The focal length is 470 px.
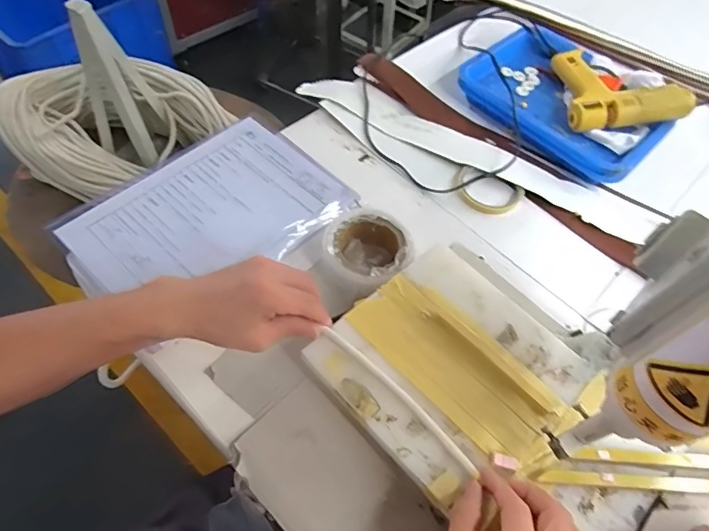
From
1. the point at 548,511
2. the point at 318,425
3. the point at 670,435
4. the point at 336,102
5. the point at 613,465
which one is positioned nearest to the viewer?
the point at 670,435

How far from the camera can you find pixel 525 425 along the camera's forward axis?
0.403 meters

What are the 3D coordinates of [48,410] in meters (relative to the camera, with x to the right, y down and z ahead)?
(-0.360, 0.171, 0.548)

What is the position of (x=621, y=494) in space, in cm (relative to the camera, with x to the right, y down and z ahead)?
(22.3, 19.1, 38.3)

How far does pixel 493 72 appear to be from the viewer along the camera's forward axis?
2.359 feet

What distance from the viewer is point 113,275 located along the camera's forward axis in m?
0.533

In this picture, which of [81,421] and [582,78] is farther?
[582,78]

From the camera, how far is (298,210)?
58.4 cm

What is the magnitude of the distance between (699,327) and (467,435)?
0.225 meters

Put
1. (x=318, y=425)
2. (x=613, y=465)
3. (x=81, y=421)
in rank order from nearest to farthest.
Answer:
(x=613, y=465) < (x=318, y=425) < (x=81, y=421)

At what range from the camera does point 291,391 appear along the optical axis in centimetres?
47.1

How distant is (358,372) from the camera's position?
0.425 meters

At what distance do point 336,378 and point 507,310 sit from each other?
189 mm

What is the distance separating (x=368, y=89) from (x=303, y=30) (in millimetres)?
1253

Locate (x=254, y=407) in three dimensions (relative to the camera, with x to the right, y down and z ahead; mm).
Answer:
(-99, 141, 460)

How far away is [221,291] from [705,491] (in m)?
0.441

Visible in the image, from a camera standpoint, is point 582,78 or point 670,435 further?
point 582,78

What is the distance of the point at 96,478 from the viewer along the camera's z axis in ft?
1.860

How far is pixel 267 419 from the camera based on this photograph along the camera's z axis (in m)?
0.455

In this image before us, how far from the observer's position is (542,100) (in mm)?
718

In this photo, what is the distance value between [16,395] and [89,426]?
0.218m

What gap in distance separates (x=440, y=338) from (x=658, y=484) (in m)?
0.217

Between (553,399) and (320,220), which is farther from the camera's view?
(320,220)
